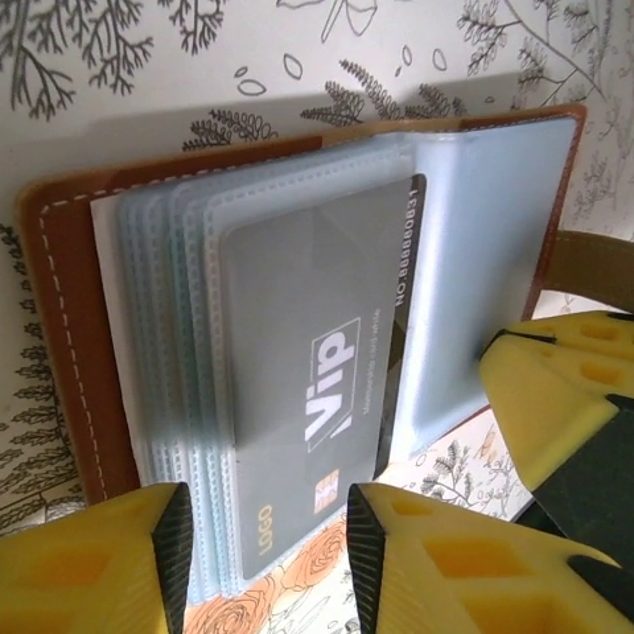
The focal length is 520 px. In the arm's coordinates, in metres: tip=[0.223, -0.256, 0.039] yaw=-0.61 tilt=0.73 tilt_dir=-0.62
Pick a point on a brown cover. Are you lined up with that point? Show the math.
Brown cover: at (54, 214)
Where the gripper would land if lowered straight down: (234, 476)
Offset right in the picture ≈ -0.021 m
Offset up in the picture ≈ 0.053 m
Picture right, in the arm's axes = (cos(yaw), sin(yaw)) = (cos(-0.61), sin(-0.61)) = (0.820, -0.573)
Picture up, in the arm's axes = (-sin(yaw), cos(yaw)) = (0.573, 0.820)
Move = offset right × picture right + offset up × picture up = -0.021 × (0.820, -0.573) + 0.053 × (0.573, 0.820) = (0.013, 0.055) m
Goal = tip + move = (0.223, -0.256) + (0.013, 0.055) = (0.236, -0.201) m
Distance to move = √(0.013² + 0.055²) = 0.057 m
Lined up (within 0.02 m)? 0.057 ≥ 0.02, so no
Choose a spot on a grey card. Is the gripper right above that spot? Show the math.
Grey card: at (311, 274)
Where the gripper would land if lowered straight down: (234, 476)
Offset right in the picture ≈ 0.019 m
Offset up in the picture ≈ 0.038 m
Picture right, in the arm's axes = (cos(yaw), sin(yaw)) = (cos(-0.61), sin(-0.61)) = (0.820, -0.573)
Picture up, in the arm's axes = (-sin(yaw), cos(yaw)) = (0.573, 0.820)
Move = offset right × picture right + offset up × picture up = 0.019 × (0.820, -0.573) + 0.038 × (0.573, 0.820) = (0.037, 0.020) m
Goal = tip + move = (0.223, -0.256) + (0.037, 0.020) = (0.260, -0.236) m
Distance to move = √(0.037² + 0.020²) = 0.042 m
Lined up (within 0.02 m)? 0.042 ≥ 0.02, so no
